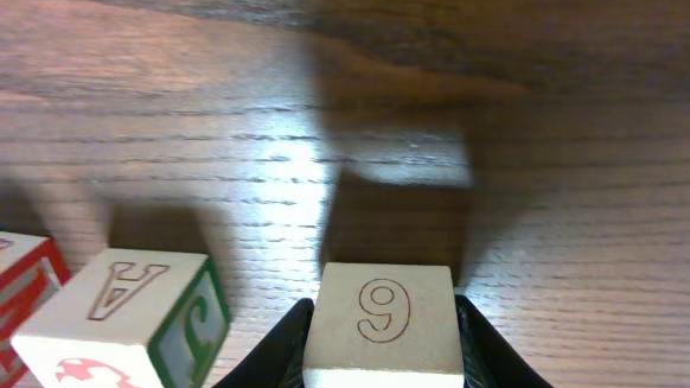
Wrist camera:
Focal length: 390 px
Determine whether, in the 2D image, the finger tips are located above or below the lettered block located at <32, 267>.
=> Below.
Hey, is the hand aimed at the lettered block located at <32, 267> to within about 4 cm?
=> No.
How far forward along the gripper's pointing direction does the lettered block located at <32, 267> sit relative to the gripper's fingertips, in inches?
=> 0.4
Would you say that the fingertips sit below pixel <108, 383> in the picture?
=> No.
